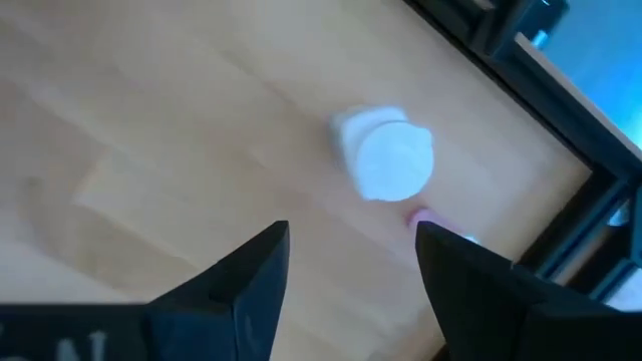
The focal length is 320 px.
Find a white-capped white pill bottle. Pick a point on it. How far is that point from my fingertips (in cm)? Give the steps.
Where the fingertips would meet: at (351, 232), depth ≈ 10.9 cm
White-capped white pill bottle: at (384, 159), depth ≈ 15.7 cm
Forward = object depth − fingertip depth = 15.7 − 10.9 = 4.8 cm
Right of the fingertips ≈ 2.1 cm
Down from the fingertips ≈ -2.7 cm
Distance = √(forward² + right² + down²) = √(4.8² + 2.1² + (-2.7)²) = 5.9 cm
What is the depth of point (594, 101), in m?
0.237
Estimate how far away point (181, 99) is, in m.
0.215
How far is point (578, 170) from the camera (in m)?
0.259
